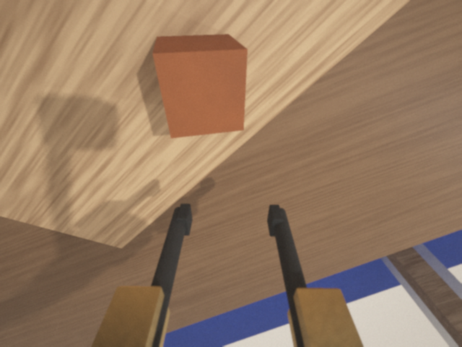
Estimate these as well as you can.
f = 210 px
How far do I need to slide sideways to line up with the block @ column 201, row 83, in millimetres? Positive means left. 17
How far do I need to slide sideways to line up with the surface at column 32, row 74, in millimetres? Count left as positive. 137
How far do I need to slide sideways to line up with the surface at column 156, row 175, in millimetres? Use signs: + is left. 79
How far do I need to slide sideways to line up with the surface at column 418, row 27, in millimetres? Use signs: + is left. -163
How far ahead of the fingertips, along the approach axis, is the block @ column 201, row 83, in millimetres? 29
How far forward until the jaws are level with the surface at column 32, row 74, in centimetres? 5.4
